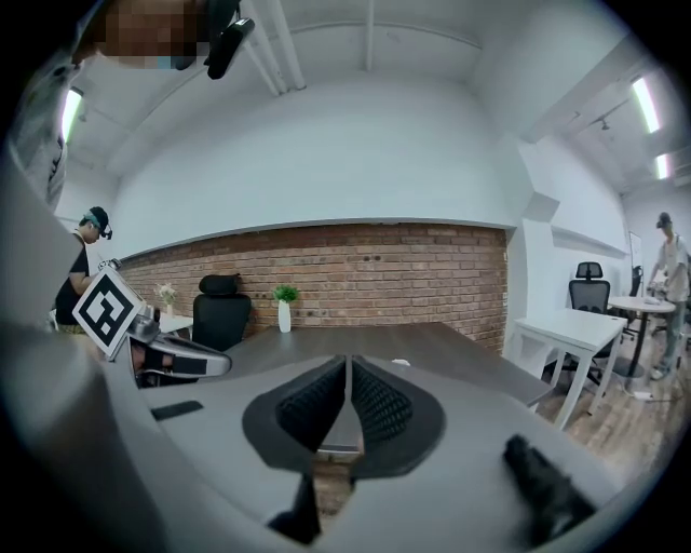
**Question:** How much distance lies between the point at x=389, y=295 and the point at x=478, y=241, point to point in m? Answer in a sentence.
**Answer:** It comes to 0.820 meters.

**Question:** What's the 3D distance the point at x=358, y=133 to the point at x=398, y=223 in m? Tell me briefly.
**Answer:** 0.718 meters or so.

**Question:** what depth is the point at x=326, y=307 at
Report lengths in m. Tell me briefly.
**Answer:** Estimated at 1.087 meters.

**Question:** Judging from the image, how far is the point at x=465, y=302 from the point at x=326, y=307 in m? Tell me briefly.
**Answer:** 1.010 meters or so.

